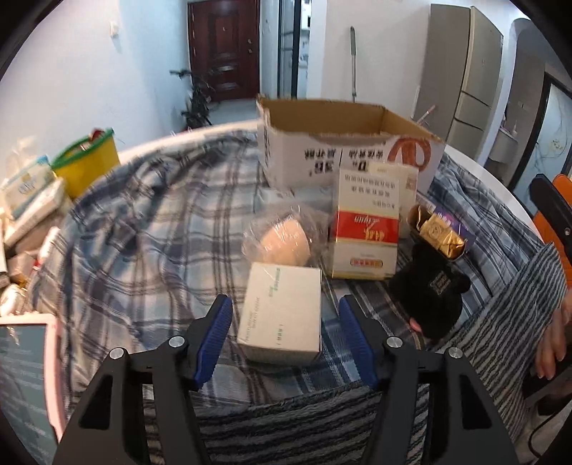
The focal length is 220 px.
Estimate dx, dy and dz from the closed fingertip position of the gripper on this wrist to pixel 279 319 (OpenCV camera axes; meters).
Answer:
(-0.003, 0.006, -0.020)

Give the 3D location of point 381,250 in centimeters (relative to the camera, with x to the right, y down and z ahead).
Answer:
(7.7, 0.7, 16.5)

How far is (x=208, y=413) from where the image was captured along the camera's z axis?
0.077 metres

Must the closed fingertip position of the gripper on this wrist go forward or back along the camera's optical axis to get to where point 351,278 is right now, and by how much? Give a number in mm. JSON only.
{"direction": "forward", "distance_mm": 37}

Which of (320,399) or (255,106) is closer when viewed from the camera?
(320,399)

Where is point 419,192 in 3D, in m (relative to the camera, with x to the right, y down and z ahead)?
(0.178, -0.065, 0.249)

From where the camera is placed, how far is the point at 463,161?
1.379 ft

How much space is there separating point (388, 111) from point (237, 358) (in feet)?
1.225

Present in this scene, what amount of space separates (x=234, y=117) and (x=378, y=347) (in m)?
3.219

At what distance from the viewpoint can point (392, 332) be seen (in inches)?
5.69

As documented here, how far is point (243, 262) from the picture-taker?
7.61 inches

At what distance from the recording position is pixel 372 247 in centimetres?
16.5

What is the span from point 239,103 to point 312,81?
2.396 m

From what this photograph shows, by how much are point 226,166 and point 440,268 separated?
29.6cm

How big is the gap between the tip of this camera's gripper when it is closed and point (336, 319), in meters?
0.053

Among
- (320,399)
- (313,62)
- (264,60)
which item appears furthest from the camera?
(264,60)

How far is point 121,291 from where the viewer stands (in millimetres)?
157

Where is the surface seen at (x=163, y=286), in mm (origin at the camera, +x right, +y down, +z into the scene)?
(-106, 39, 168)

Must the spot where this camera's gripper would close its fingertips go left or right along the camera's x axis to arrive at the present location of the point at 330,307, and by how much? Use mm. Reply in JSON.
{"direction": "right", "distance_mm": 35}

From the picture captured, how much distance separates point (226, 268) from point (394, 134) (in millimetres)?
305

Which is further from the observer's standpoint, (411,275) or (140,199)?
(140,199)

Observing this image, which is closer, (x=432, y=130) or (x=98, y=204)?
(x=98, y=204)

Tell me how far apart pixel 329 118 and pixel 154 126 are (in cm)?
165.3

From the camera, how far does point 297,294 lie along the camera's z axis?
0.120 meters

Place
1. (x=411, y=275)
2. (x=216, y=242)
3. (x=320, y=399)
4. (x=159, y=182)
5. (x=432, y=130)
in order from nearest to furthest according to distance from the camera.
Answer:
(x=320, y=399) → (x=411, y=275) → (x=216, y=242) → (x=159, y=182) → (x=432, y=130)

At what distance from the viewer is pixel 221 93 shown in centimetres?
313.6

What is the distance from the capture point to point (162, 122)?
1.483 meters
